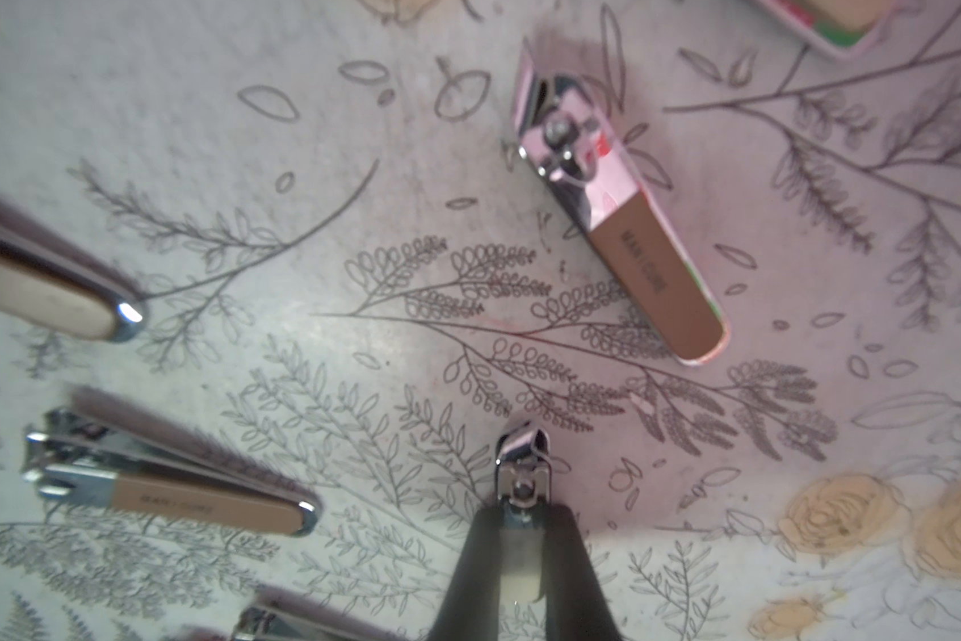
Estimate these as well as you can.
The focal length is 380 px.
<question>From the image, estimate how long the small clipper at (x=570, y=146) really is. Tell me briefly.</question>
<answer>Around 5.8 cm, longest side.</answer>
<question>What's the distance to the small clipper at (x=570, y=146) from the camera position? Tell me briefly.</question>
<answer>Somewhere near 5.4 cm.</answer>
